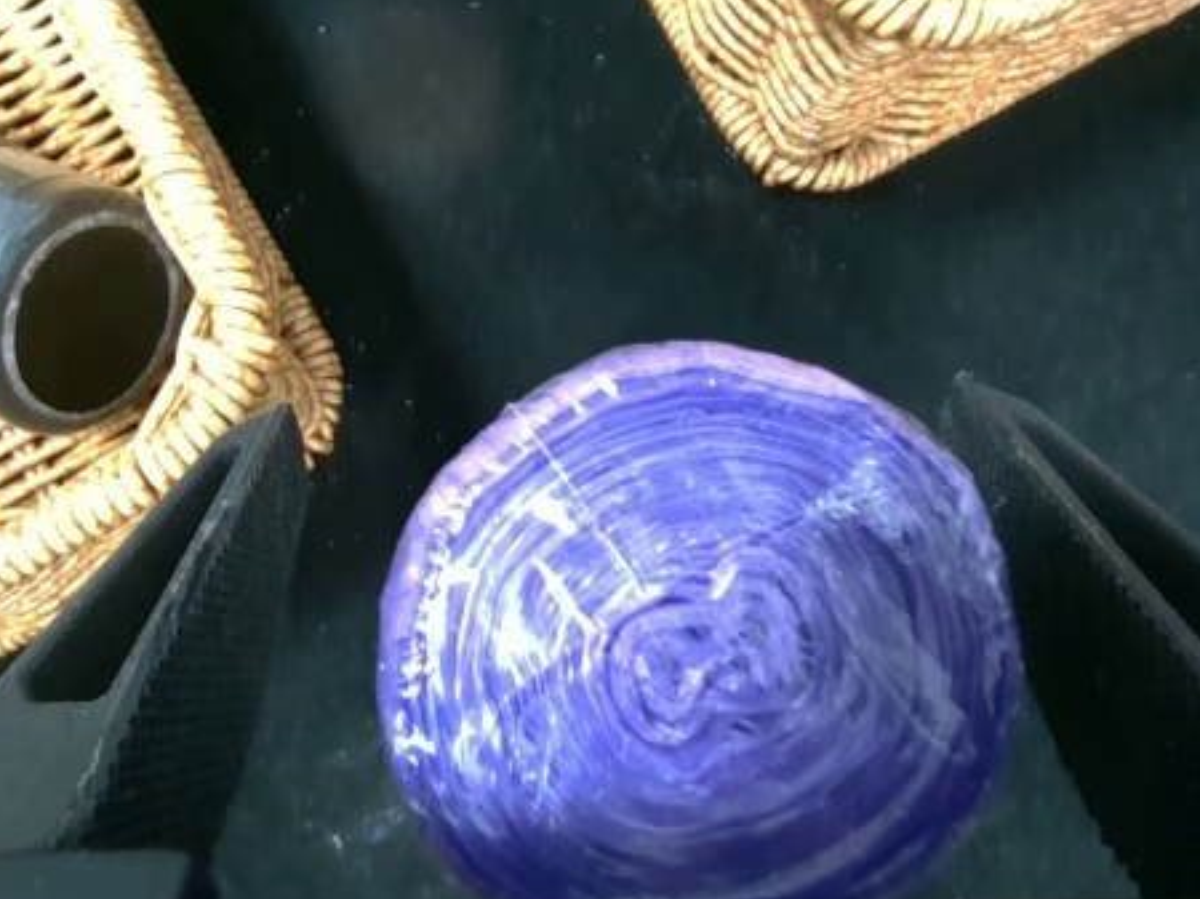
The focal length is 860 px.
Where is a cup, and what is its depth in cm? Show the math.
Pixel: (700, 622)
Endpoints: (379, 634), (1013, 625)
Size in the image = √((1013 − 379)² + (634 − 625)²) = 634 px
Actual size ≈ 6.3 cm
Distance from the camera = focal length × actual size / size in the image = 860 × 6.3 / 634 = 8.5 cm
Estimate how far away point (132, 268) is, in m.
0.162
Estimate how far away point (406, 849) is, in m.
0.188
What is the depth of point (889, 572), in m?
0.083
